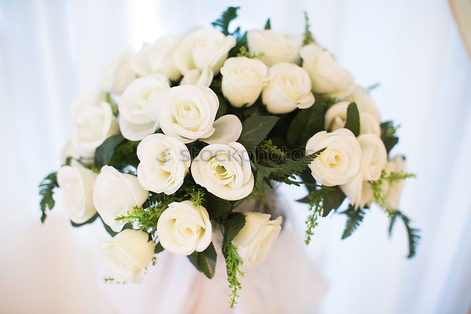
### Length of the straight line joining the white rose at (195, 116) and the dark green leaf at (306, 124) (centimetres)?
14.8 centimeters.

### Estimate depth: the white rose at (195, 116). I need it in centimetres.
32.4 centimeters.

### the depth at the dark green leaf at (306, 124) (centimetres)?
39.9 centimeters.

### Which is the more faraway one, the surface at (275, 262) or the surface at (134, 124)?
The surface at (275, 262).

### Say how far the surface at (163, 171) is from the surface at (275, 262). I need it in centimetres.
24.8 centimeters.

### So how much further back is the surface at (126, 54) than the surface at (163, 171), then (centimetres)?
13.1 centimeters.

